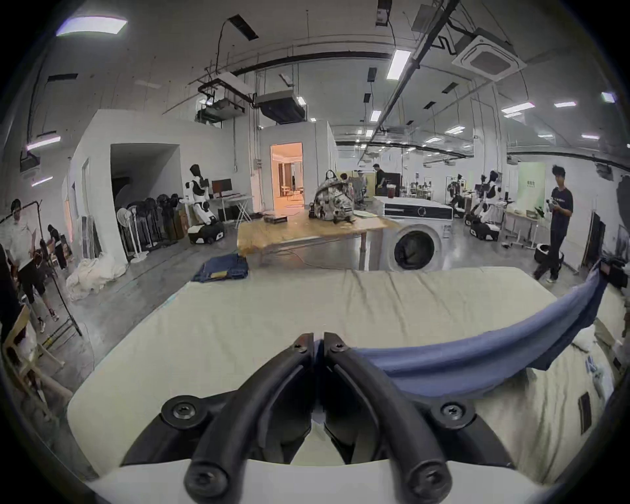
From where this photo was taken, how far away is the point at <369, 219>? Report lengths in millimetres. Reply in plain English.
From the lens, the point at <369, 219> is about 1260 millimetres away.
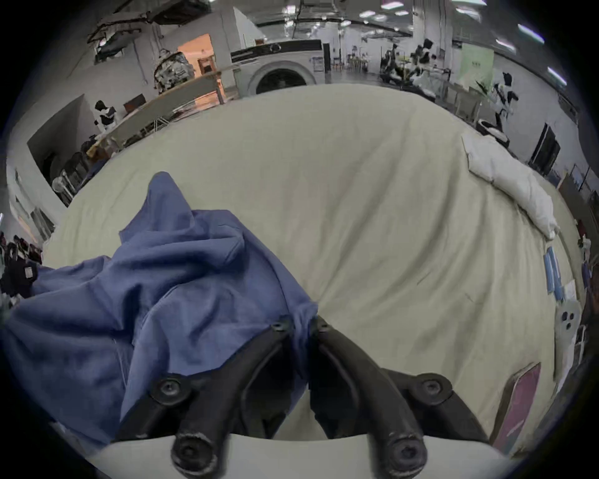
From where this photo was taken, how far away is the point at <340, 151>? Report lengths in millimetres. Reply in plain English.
From the lens, the point at <340, 151> is about 216 millimetres away.
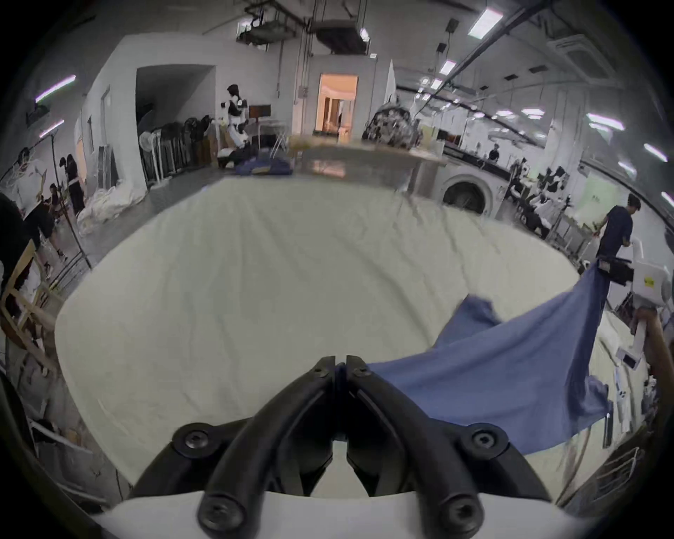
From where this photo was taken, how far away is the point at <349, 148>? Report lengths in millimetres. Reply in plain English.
From the lens, the point at <349, 148> is about 824 millimetres away.
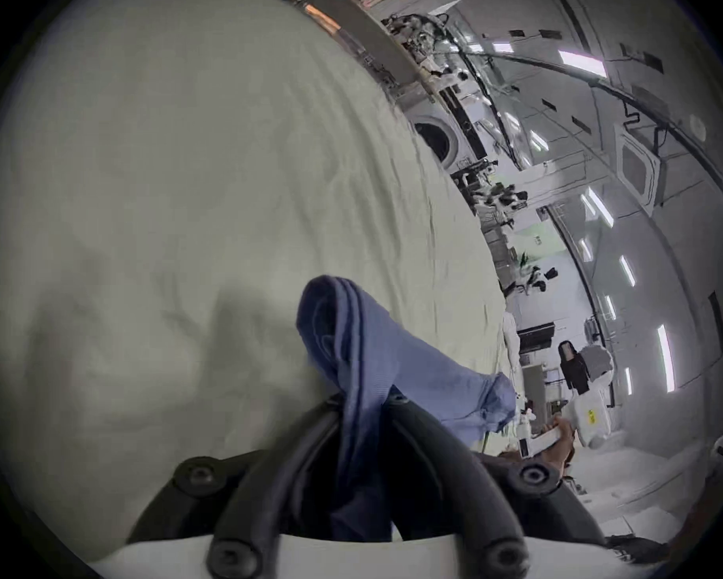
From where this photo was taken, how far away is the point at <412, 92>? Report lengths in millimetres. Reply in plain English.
From the lens, the point at <412, 92> is about 979 millimetres away.
